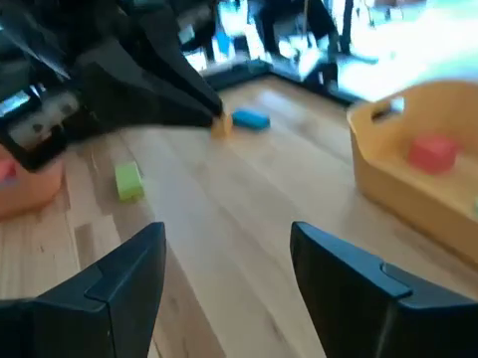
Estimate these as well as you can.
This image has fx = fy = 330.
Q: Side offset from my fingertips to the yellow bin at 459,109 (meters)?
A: 0.250 meters to the right
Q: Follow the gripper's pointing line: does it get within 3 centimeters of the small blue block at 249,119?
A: no
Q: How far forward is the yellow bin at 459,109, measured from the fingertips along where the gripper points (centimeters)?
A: approx. 23.7 centimeters
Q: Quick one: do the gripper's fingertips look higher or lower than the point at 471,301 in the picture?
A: higher
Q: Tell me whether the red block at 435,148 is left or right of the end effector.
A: right
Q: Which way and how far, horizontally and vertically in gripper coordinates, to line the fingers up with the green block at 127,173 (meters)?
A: 0.107 meters to the left and 0.081 meters down
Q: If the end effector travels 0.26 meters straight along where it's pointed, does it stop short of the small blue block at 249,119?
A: yes
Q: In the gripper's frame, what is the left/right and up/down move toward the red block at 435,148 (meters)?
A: 0.222 meters to the right and 0.028 meters down
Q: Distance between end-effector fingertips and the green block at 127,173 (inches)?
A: approx. 12.7 inches
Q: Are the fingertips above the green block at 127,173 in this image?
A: no
